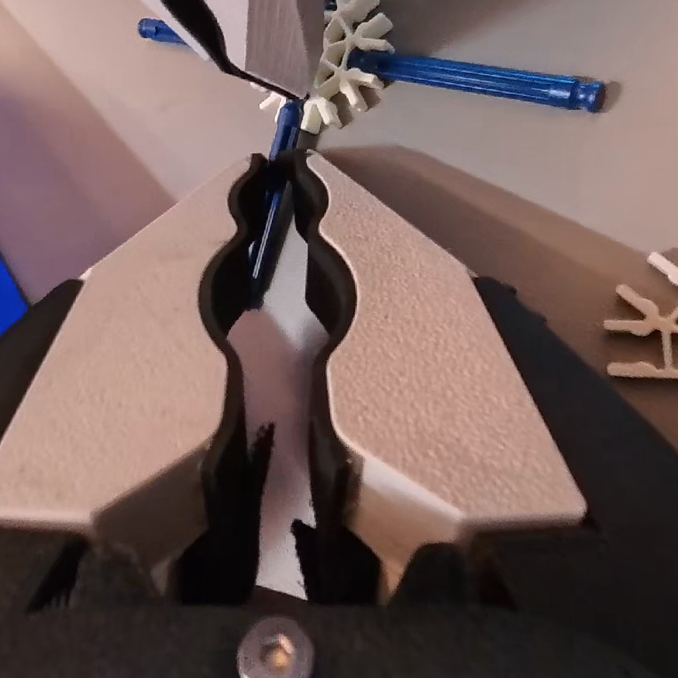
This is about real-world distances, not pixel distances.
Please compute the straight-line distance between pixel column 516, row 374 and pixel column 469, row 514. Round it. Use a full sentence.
The distance of pixel column 516, row 374 from pixel column 469, row 514 is about 2 centimeters.
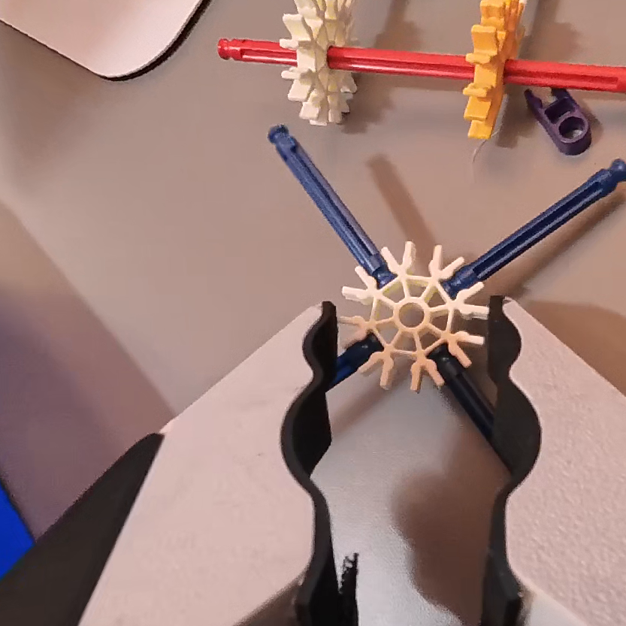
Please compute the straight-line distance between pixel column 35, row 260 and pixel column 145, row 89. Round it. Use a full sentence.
The distance of pixel column 35, row 260 from pixel column 145, row 89 is about 8 centimeters.
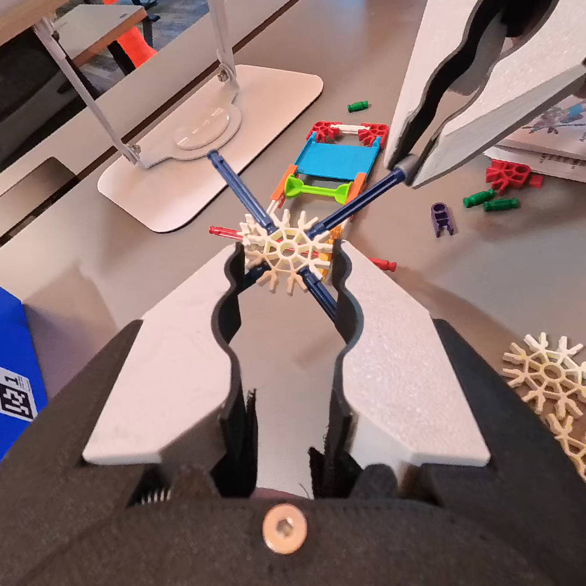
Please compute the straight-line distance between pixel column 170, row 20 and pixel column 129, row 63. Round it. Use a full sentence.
The distance of pixel column 170, row 20 from pixel column 129, row 63 is about 216 centimeters.
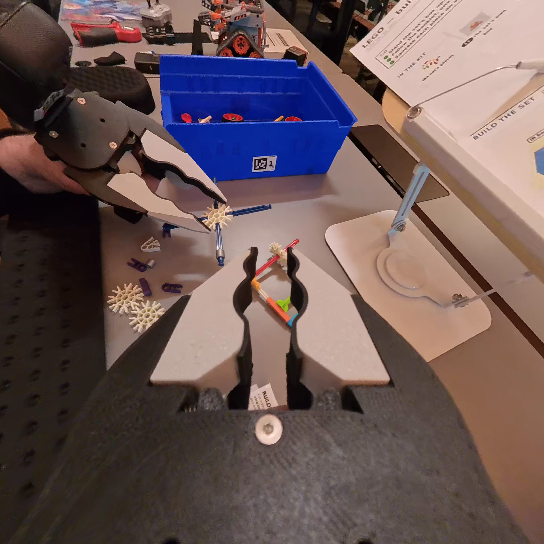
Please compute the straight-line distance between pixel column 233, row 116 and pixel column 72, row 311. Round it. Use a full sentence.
The distance of pixel column 233, row 116 from pixel column 72, row 311 is about 44 centimeters.
